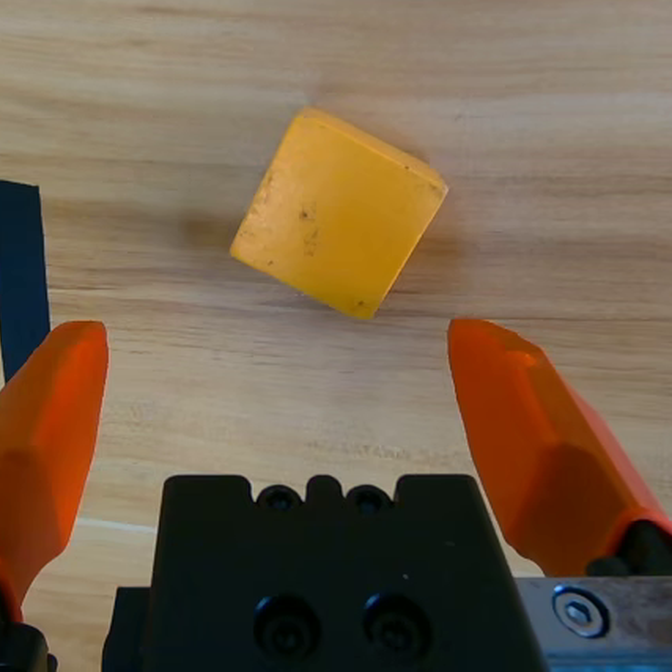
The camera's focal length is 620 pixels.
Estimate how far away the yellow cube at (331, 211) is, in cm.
14.8
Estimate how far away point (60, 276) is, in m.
0.208
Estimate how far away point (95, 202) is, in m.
0.198
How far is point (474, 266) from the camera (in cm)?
18.7
